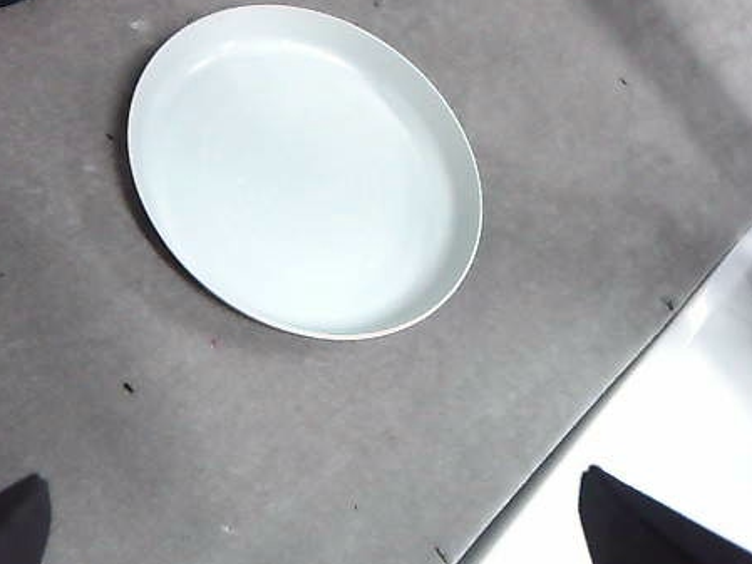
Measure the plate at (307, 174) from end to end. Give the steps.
Actual span ≈ 18.8 cm
Edges: (152, 58), (458, 287)
Span in the image = √((458 - 152)² + (287 - 58)²) = 382 px
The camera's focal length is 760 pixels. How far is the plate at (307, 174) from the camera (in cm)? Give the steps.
Depth = focal length · actual span / span in the image = 760 · 18.8 / 382 = 37.4 cm
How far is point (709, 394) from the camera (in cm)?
44.5
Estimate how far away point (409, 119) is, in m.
0.426
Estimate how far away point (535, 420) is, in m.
0.394
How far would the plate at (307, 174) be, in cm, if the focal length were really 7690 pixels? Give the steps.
Depth = focal length · actual span / span in the image = 7690 · 18.8 / 382 = 378.5 cm
